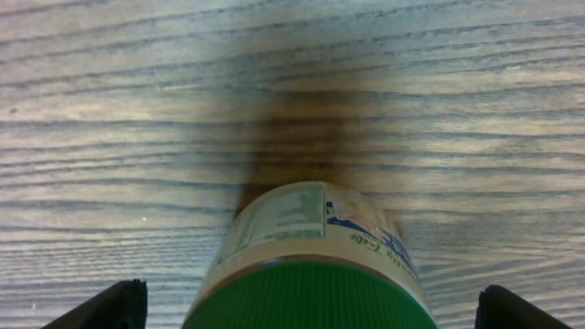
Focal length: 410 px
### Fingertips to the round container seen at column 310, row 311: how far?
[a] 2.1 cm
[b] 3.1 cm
a

